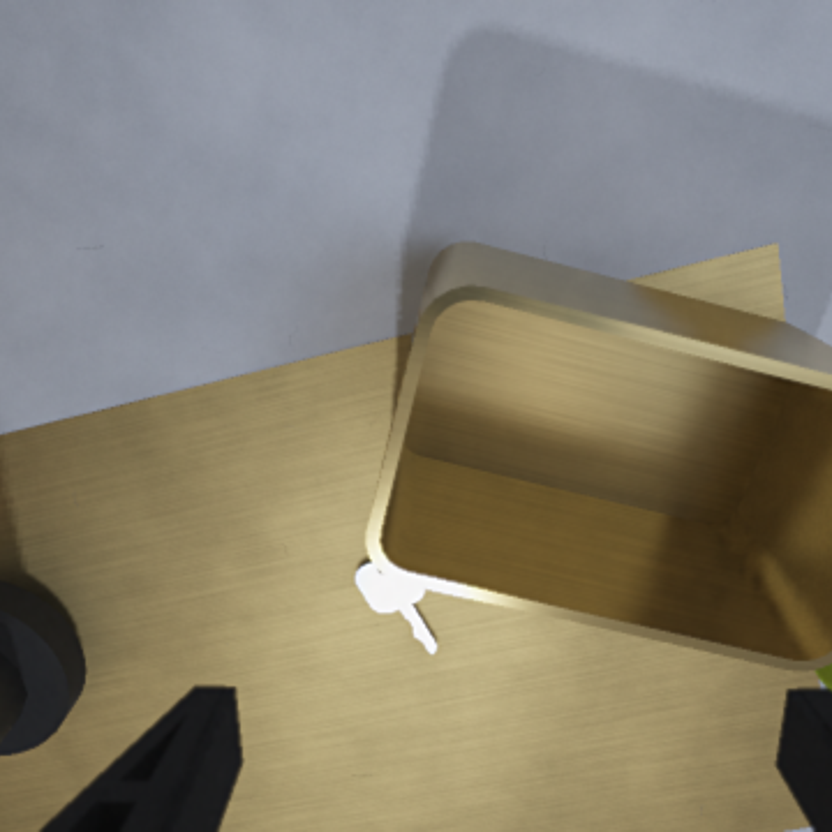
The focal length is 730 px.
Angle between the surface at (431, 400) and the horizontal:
0°
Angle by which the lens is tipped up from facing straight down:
21°
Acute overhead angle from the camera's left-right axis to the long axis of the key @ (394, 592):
62°
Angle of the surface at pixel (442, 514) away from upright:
0°
